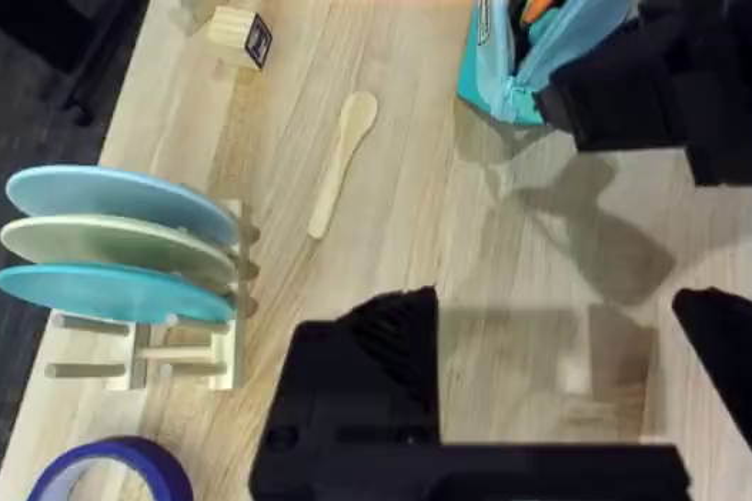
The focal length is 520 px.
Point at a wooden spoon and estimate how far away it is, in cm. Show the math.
Position in the image: (344, 150)
Edges: (316, 238), (365, 92)
Apparent size = sqrt((365 - 316)**2 + (238 - 92)**2) = 154 px
Physical size ~ 11.0 cm
Distance from the camera = focal length * physical size / apparent size = 520 * 11.0 / 154 = 37.1 cm
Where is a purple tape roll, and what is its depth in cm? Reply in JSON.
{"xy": [93, 478], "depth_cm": 34.1}
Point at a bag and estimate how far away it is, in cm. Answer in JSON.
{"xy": [508, 64], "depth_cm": 30.5}
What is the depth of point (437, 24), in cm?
38.2
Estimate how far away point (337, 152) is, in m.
0.366
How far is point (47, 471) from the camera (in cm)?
31.8
